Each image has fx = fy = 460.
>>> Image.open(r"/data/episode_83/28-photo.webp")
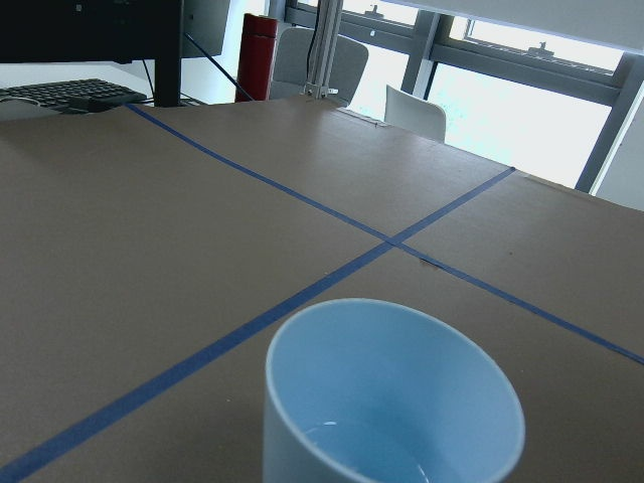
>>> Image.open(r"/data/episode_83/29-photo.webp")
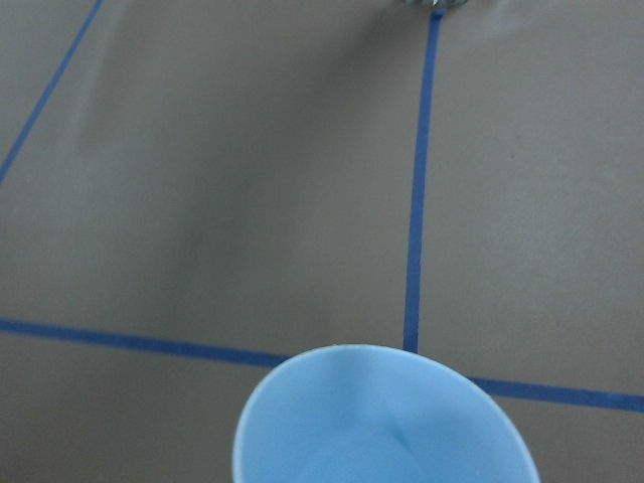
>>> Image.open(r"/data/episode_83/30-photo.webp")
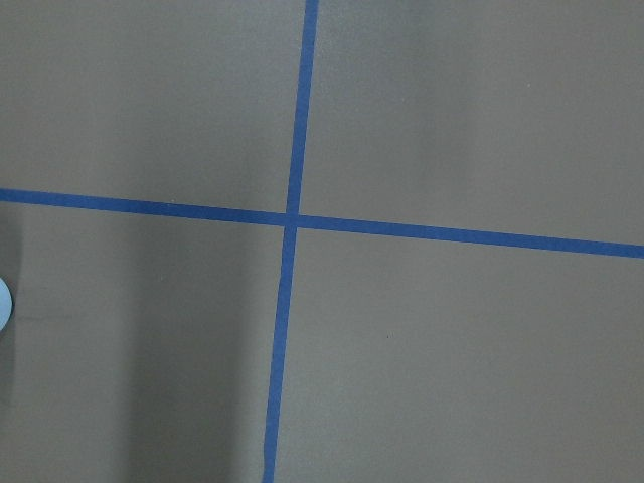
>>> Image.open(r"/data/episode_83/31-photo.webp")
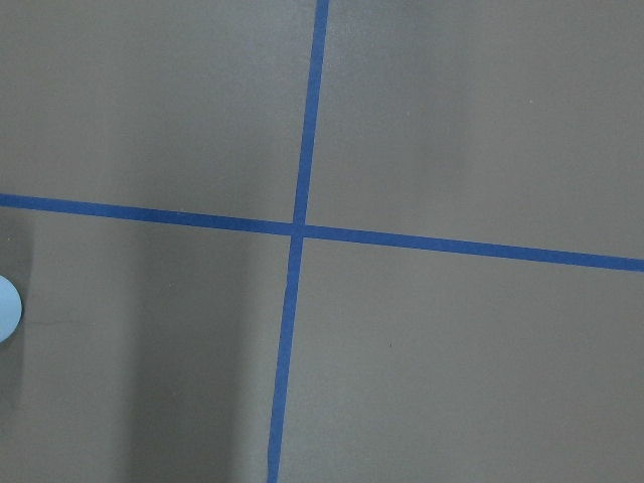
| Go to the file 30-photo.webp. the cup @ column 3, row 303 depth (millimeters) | 348 |
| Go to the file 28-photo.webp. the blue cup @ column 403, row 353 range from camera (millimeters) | 180 |
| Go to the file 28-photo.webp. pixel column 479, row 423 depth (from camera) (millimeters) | 157 |
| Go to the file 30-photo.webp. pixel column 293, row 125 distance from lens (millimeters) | 364 |
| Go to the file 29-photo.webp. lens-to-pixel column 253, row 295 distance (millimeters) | 356 |
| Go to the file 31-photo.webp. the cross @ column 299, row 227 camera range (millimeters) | 371 |
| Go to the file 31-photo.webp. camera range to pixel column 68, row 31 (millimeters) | 369 |
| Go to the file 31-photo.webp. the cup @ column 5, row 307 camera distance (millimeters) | 345 |
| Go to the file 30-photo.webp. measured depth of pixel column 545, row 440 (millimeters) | 368 |
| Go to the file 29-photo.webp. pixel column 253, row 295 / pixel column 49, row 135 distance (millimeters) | 293 |
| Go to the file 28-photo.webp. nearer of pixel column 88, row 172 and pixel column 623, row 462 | pixel column 623, row 462 |
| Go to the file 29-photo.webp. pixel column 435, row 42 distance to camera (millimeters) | 459 |
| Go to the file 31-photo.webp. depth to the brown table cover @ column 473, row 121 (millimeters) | 376 |
